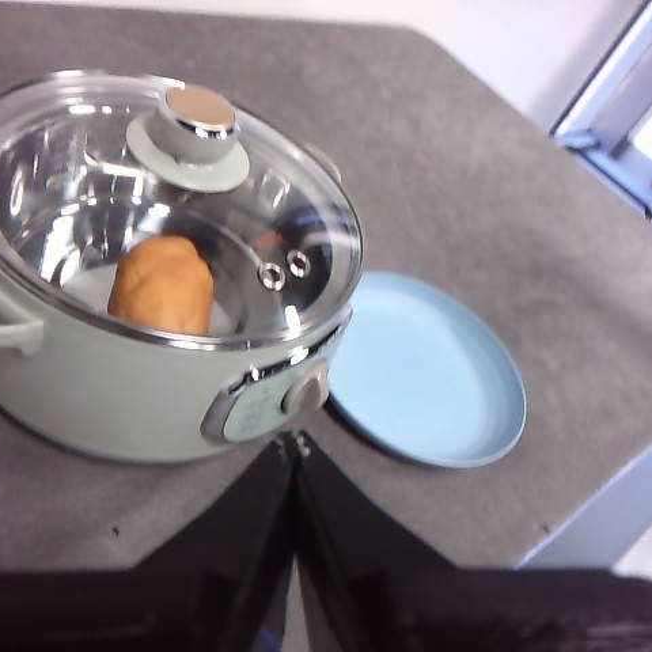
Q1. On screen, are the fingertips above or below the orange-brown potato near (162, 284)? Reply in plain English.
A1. The fingertips appear below the orange-brown potato near (162, 284) in the picture.

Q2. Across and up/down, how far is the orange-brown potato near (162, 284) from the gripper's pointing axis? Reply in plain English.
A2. It's 77mm left and 32mm down in the gripper's frame.

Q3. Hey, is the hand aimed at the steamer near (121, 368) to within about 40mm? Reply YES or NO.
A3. NO.

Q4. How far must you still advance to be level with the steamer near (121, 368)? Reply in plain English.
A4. Approx. 164mm.

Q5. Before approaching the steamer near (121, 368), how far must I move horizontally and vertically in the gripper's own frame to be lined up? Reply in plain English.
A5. The in-plane displacement from the gripper axis to the steamer near (121, 368) amounts to 85mm left and 55mm down.

